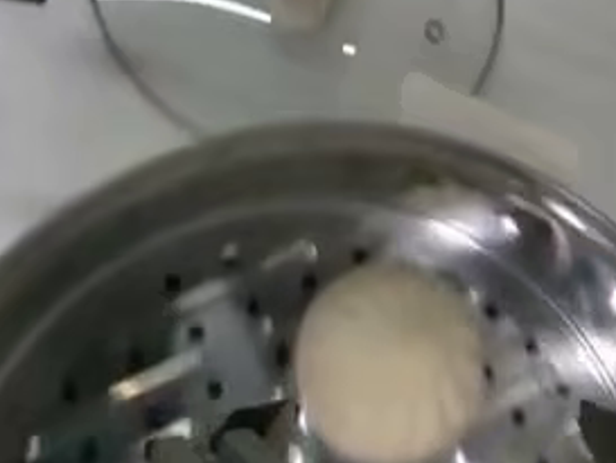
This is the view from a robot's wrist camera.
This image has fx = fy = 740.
Please determine whether the bun located at (386,364) is closer to the camera than the point at (235,290).
=> yes
Compare the point at (16,414) with the point at (350,25): which one is closer to the camera? Reply in plain English.
=> When the point at (16,414) and the point at (350,25) are compared by distance to the camera, the closer is the point at (16,414).
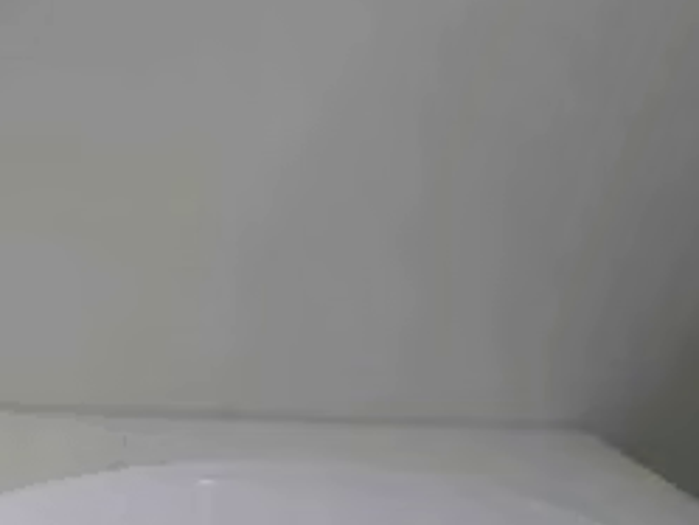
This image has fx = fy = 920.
Please determine whether the point at (520,489) is closer to the camera than the point at (621,355).
=> yes
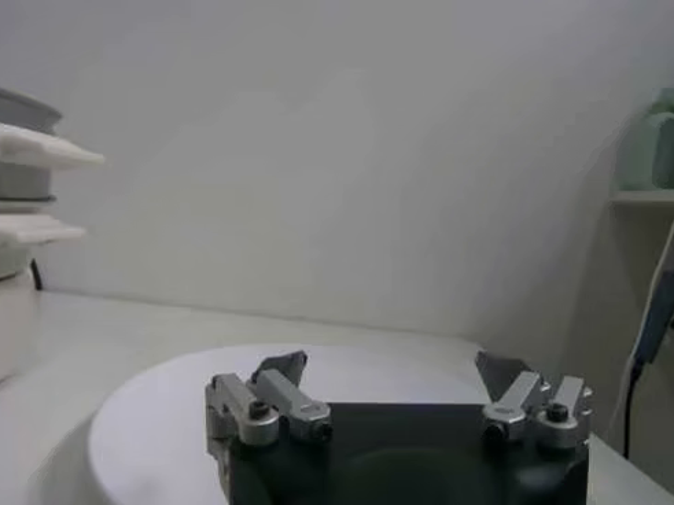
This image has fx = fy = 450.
Please determine whether the bare white plate located at (341,378) is closer to the camera than the point at (637,288).
=> yes
